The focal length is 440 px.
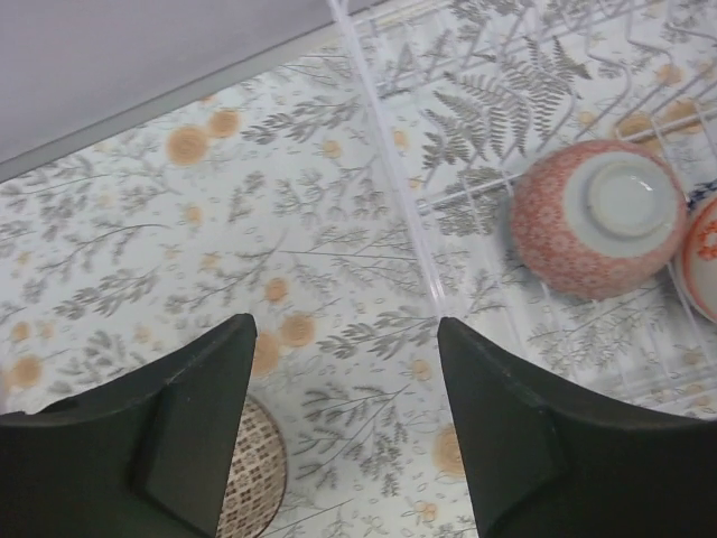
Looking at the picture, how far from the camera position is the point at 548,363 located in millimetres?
339

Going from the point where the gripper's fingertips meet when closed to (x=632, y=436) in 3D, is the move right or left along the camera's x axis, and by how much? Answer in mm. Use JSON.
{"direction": "right", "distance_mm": 33}

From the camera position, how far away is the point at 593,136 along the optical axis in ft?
1.165

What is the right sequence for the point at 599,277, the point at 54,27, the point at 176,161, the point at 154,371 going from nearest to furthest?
1. the point at 154,371
2. the point at 599,277
3. the point at 54,27
4. the point at 176,161

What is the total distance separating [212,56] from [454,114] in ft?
0.749

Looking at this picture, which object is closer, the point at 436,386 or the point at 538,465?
the point at 538,465

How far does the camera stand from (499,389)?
93 mm

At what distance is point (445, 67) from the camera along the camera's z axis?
0.380 m

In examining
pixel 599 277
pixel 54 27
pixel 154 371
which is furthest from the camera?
pixel 54 27

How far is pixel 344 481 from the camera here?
35.0 centimetres

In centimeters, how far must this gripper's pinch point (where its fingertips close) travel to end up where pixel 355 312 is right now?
21.7

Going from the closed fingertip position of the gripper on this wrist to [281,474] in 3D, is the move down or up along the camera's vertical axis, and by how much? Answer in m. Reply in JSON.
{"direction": "down", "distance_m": 0.119}

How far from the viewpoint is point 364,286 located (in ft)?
1.205

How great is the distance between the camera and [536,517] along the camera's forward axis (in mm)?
76

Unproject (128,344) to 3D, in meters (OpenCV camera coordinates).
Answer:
(-0.199, 0.064, 0.392)

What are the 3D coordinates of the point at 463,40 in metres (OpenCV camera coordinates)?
(0.099, -0.203, 0.381)

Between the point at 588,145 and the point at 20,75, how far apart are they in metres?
0.441

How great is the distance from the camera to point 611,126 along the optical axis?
35.4 cm

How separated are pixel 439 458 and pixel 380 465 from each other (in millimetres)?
47

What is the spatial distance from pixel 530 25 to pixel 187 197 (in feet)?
1.108

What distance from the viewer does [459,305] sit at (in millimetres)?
354

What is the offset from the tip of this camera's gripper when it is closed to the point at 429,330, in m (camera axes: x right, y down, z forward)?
(0.066, 0.028, 0.206)

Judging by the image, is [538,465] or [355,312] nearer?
[538,465]

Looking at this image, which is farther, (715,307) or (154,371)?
(715,307)

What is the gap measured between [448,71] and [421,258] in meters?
0.166

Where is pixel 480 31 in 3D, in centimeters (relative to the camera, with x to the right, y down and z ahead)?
(11.4, -21.0, 38.0)

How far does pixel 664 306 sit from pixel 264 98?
0.376m
